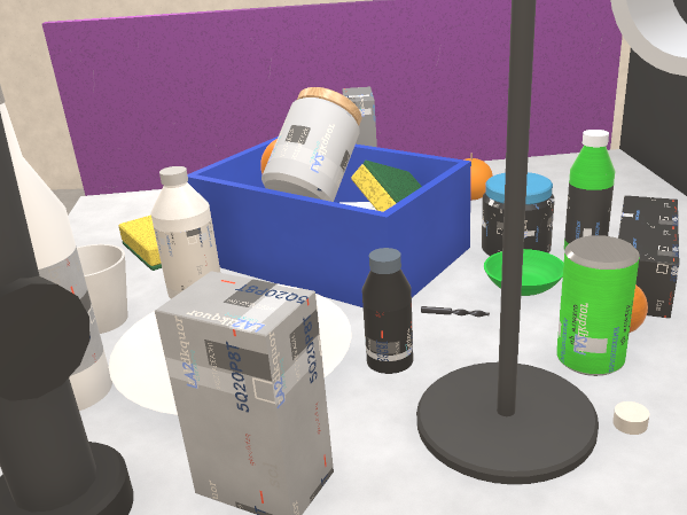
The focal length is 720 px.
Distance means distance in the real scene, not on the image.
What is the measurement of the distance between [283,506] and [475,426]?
17.8 cm

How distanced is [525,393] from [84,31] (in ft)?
3.043

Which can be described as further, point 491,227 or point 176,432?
point 491,227

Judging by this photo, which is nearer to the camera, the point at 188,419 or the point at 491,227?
the point at 188,419

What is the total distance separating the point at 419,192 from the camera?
81.6 centimetres

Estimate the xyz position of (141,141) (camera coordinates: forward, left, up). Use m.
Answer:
(1.267, 0.345, 0.198)

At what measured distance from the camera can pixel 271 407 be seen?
19.38 inches

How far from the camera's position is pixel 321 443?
1.840ft

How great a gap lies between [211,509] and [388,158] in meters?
0.540

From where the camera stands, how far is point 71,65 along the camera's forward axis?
1.206 m

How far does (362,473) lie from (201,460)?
0.427ft

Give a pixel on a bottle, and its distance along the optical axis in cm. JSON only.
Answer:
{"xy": [590, 188], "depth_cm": 86.1}

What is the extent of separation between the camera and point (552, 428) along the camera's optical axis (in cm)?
59.6

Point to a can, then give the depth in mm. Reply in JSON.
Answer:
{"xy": [596, 304], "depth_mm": 642}

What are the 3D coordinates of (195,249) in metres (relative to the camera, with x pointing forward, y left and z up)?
(0.846, 0.171, 0.009)

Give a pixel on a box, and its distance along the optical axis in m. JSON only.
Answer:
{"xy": [249, 392], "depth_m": 0.496}

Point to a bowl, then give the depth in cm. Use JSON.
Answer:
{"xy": [532, 272], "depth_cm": 86.5}

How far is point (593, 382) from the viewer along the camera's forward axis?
0.670 m

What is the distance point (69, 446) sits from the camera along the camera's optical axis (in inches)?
20.55

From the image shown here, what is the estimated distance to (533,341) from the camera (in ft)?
2.432
